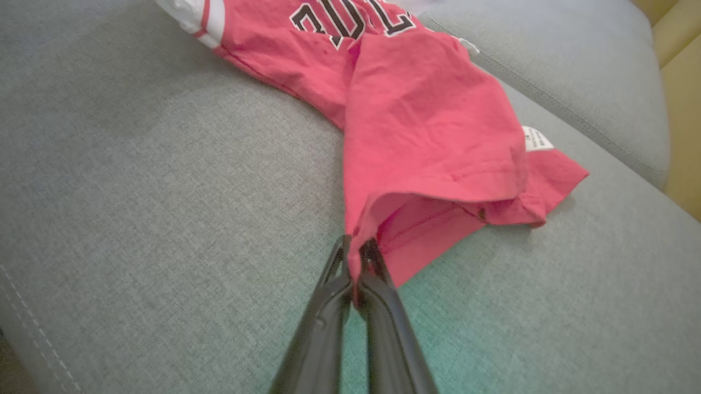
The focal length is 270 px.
(1) Would you say the spot at pixel column 146, row 264 lies more than 0.2 meters from where the camera is? (yes/no)
Solution: no
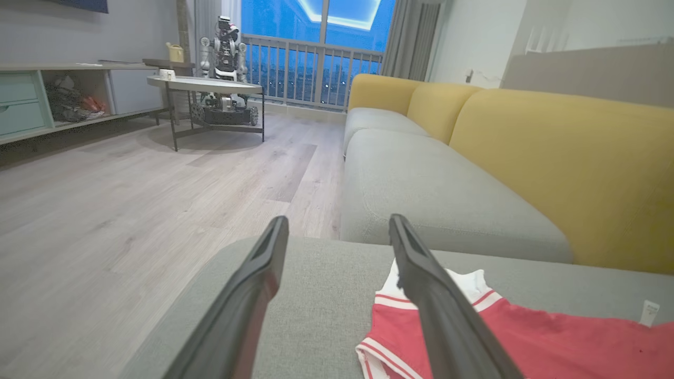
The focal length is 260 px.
(2) Would you say the spot at pixel column 280, row 196 lies more than 3 meters from where the camera is? (yes/no)
Solution: no
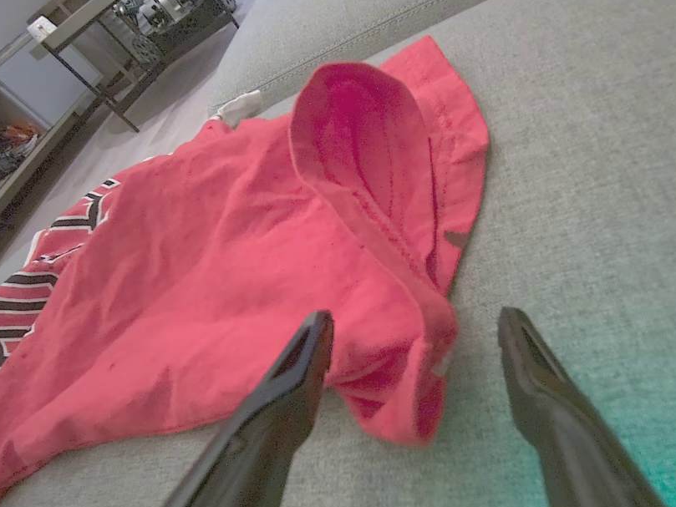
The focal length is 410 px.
(3) Would you say the spot at pixel column 373, row 375 lies more than 0.24 meters from where the camera is? (yes/no)
Solution: no
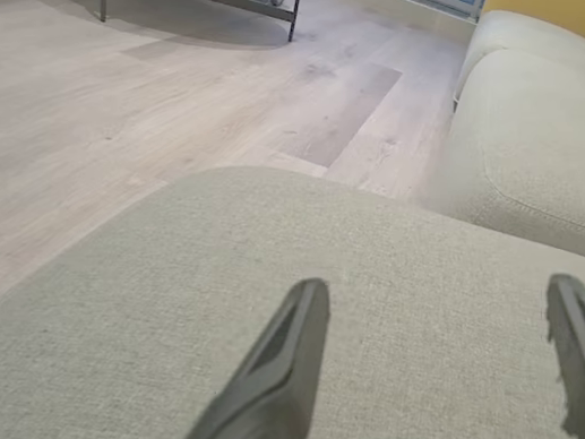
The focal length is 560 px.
(4) Would you say the spot at pixel column 484, row 317 lies more than 0.2 meters from where the camera is? (yes/no)
Solution: yes
